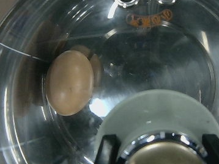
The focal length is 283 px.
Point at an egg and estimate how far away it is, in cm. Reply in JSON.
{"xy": [69, 82], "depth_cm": 24.3}
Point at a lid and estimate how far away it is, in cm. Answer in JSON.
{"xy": [205, 41], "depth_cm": 27.0}
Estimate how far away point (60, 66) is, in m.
0.242
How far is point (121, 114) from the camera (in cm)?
16.0
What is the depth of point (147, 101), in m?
0.161
